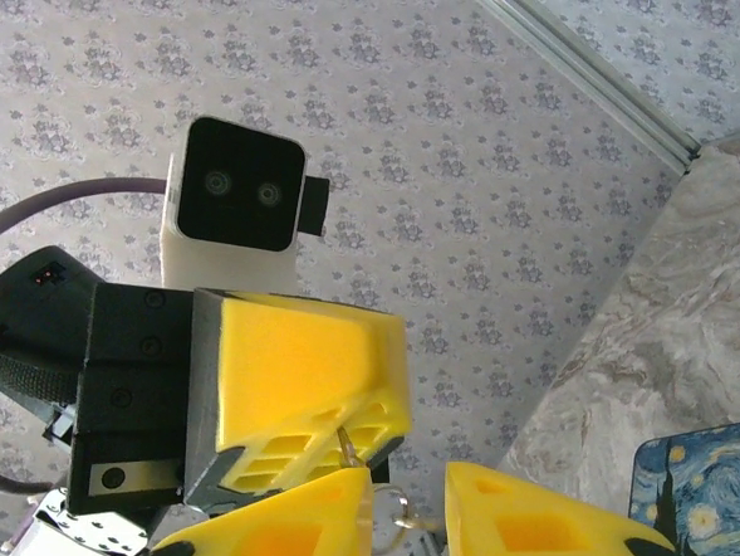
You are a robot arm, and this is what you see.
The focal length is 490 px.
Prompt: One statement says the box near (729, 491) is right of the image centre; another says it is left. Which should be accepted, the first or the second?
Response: the first

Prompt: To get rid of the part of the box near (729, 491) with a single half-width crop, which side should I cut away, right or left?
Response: right

